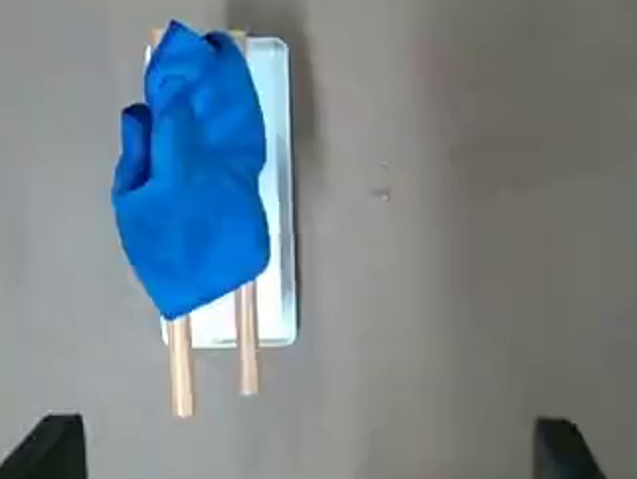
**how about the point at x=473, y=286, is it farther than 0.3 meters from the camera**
yes

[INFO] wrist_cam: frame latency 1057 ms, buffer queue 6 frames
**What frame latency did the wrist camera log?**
1057 ms

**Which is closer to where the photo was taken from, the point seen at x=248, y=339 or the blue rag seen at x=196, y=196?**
Should be the blue rag.

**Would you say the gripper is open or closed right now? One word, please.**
Open

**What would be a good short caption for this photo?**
Blue cloth over a white tray

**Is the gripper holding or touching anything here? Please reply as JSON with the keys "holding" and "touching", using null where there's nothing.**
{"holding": null, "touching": null}

